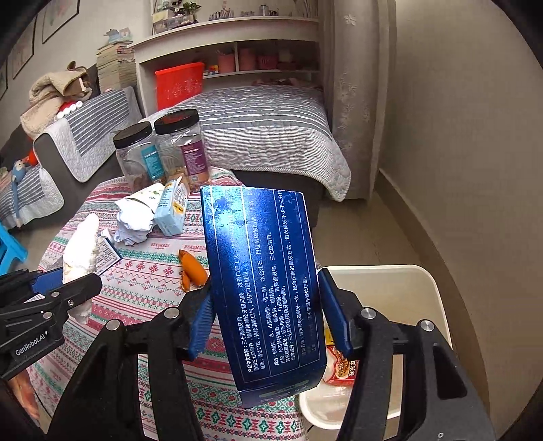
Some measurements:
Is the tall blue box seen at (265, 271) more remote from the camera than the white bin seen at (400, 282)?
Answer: no
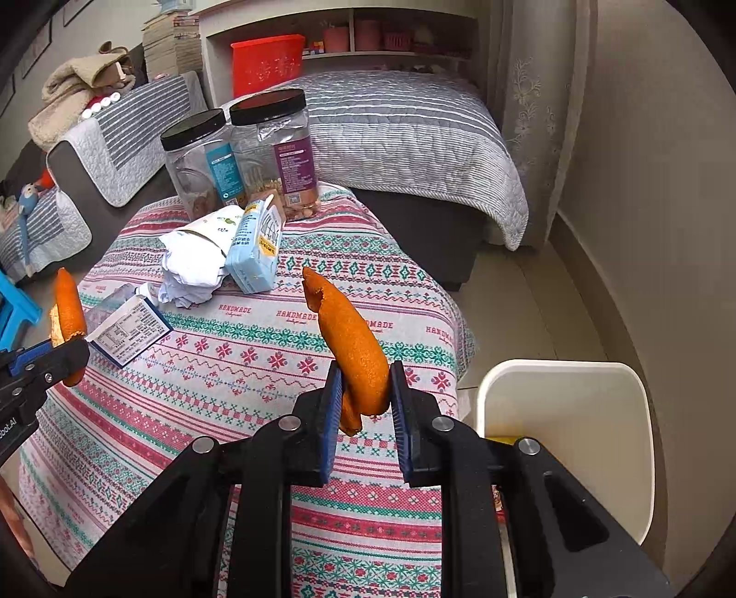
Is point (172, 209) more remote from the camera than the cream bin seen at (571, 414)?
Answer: yes
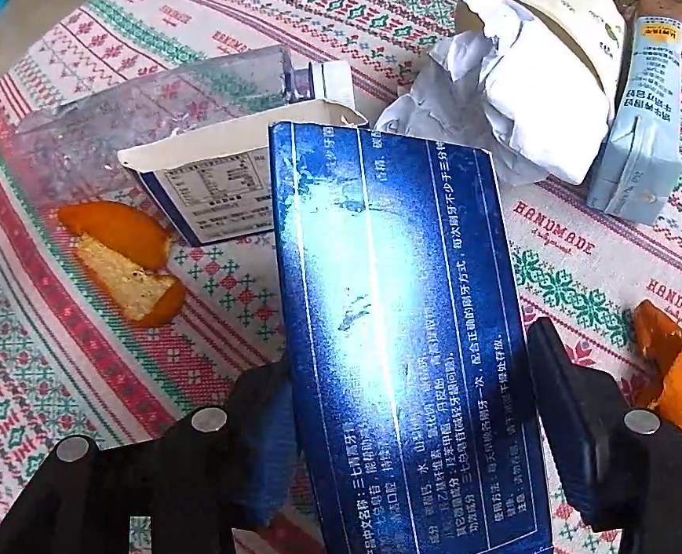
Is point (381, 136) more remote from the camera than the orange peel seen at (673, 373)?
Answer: no
